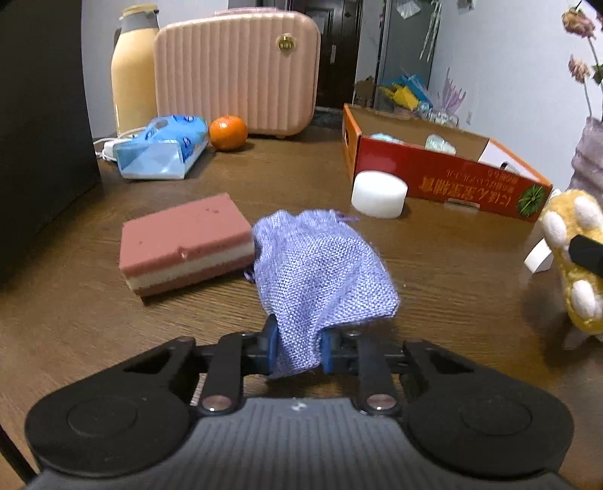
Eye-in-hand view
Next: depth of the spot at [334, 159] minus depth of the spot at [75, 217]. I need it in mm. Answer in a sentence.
Taking the spot at [75, 217] as the reference, the spot at [334, 159] is farther away by 158 mm.
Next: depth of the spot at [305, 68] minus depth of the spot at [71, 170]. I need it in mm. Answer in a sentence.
Taking the spot at [71, 170] as the reference, the spot at [305, 68] is farther away by 119 mm.
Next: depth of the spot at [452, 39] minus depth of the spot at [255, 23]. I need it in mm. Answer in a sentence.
Taking the spot at [255, 23] as the reference, the spot at [452, 39] is farther away by 1296 mm.
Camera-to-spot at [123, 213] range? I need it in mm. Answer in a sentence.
From the viewpoint of this photo, the spot at [123, 213] is 277 mm away.
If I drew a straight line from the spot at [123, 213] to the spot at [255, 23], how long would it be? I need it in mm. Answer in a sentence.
As the crow flies, the spot at [123, 213] to the spot at [255, 23] is 361 mm.
